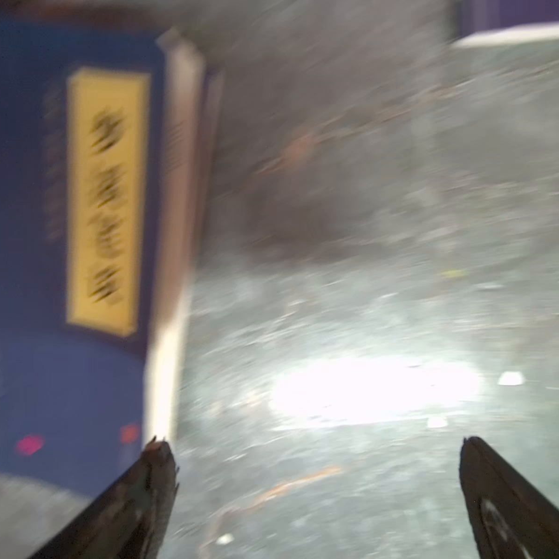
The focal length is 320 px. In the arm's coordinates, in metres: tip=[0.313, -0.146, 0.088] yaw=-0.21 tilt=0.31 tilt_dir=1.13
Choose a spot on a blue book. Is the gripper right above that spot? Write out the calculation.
Blue book: pixel (43, 134)
Going straight down, the gripper lands at: (308, 351)
Error right in the image: about -0.104 m
Error up in the image: about 0.098 m
Image right, in the arm's axes = (cos(yaw), sin(yaw)) = (cos(-0.21), sin(-0.21)) = (0.978, -0.208)
Image up, in the arm's axes = (-sin(yaw), cos(yaw)) = (0.208, 0.978)
Move = error right * image right + error up * image up = -0.104 * (0.978, -0.208) + 0.098 * (0.208, 0.978) = (-0.081, 0.117) m
New position = tip + move = (0.313, -0.146) + (-0.081, 0.117) = (0.232, -0.029) m
Length of the move = sqrt((-0.081)^2 + 0.117^2) = 0.142 m
Lined up (within 0.02 m)? 0.142 >= 0.02, so no
